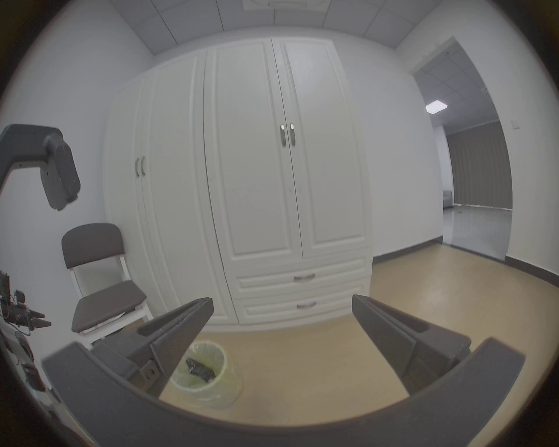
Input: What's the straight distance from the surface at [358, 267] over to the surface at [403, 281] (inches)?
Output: 26.3
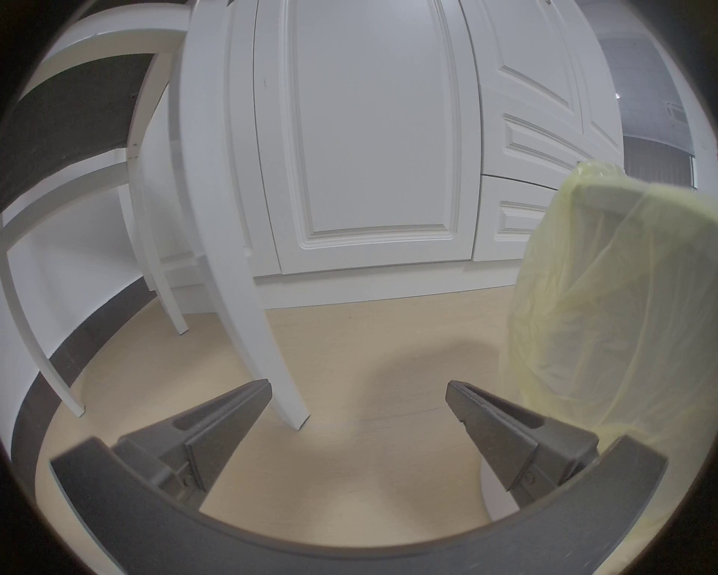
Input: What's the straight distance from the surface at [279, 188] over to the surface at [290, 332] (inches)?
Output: 10.2
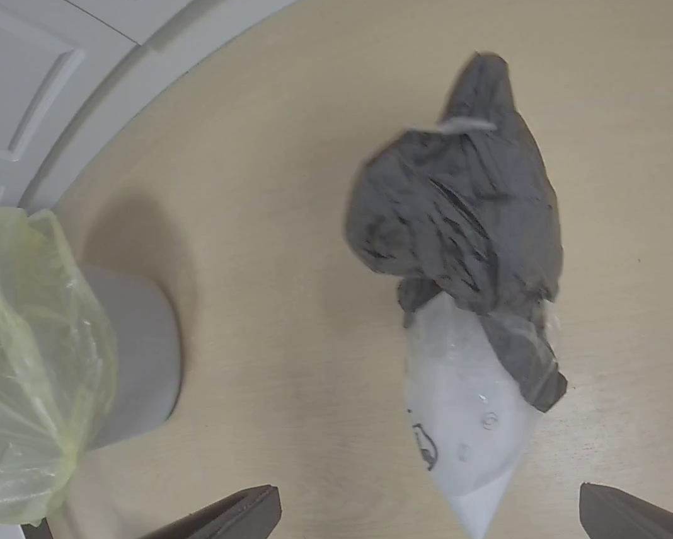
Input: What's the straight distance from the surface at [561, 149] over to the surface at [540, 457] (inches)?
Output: 8.4
